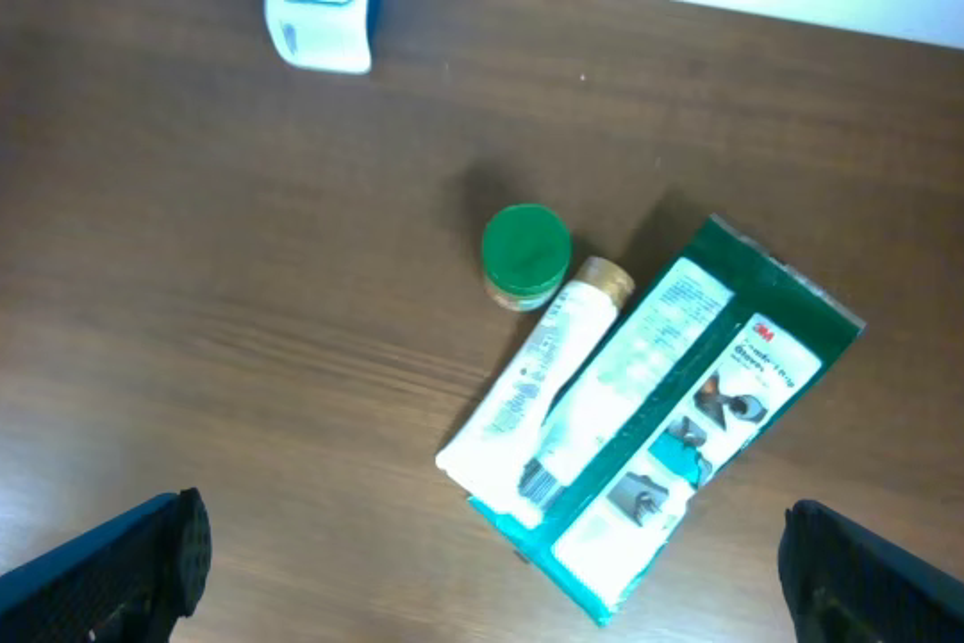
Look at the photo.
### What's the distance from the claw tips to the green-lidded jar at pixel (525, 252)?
The separation between the fingertips and the green-lidded jar at pixel (525, 252) measures 345 millimeters.

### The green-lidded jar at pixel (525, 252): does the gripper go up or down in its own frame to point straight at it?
In the gripper frame, pointing straight at the green-lidded jar at pixel (525, 252) requires the gripper to move down.

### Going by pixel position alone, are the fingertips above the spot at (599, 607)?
Yes.

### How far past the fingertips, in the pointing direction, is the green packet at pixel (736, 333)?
Projected onto the approach axis, the distance from the fingertips to the green packet at pixel (736, 333) comes to 323 millimeters.

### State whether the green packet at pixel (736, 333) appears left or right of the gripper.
With the gripper as reference, the green packet at pixel (736, 333) sits to the right.

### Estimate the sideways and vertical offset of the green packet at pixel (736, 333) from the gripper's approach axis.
In the gripper's frame, pointing the fingers straight at the green packet at pixel (736, 333) calls for a shift of 192 millimeters to the right and 119 millimeters down.

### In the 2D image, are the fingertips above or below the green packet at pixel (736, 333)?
In the 2D image, the fingertips are below the green packet at pixel (736, 333).

